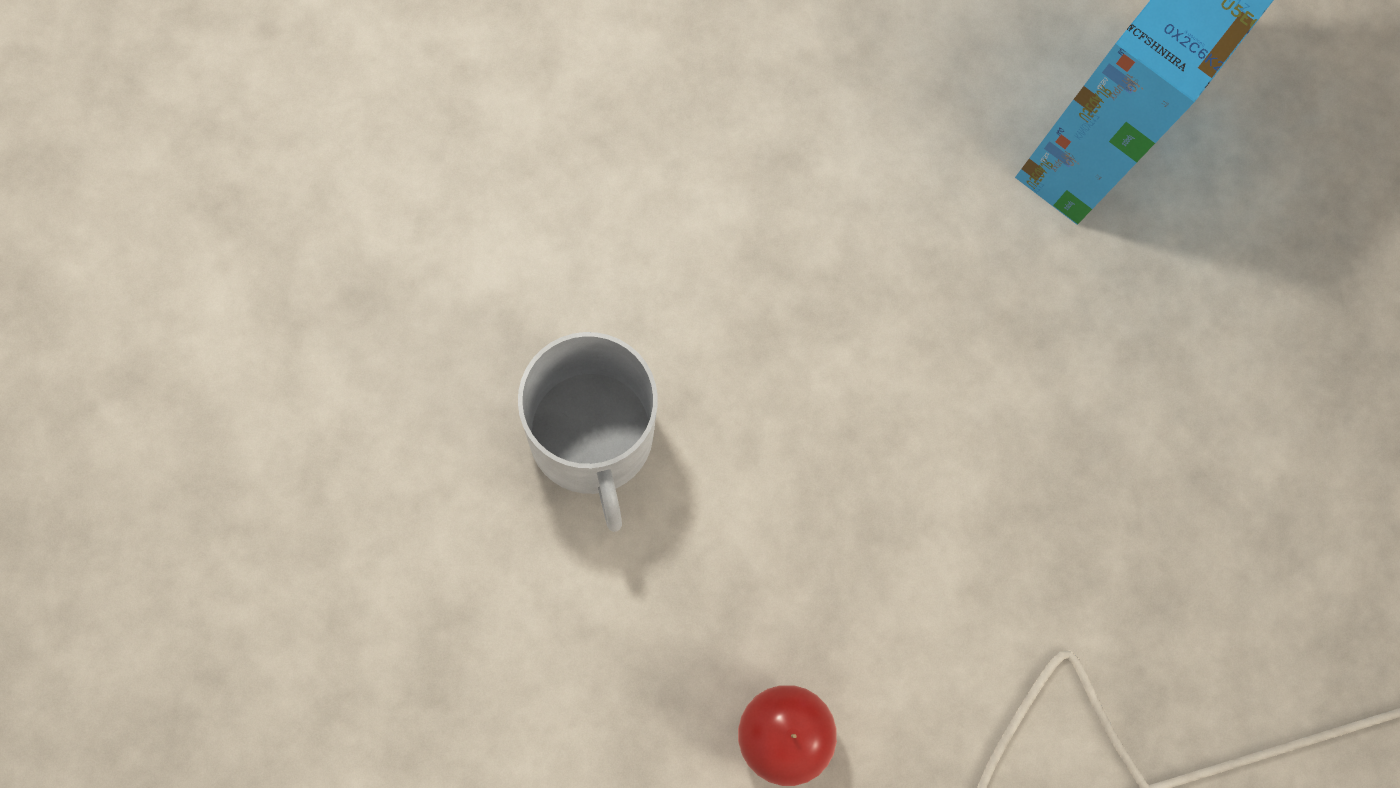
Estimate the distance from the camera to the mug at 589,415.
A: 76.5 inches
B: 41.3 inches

B

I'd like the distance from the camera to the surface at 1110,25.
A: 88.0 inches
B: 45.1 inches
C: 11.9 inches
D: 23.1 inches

B

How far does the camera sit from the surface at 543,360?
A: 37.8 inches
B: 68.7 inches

A

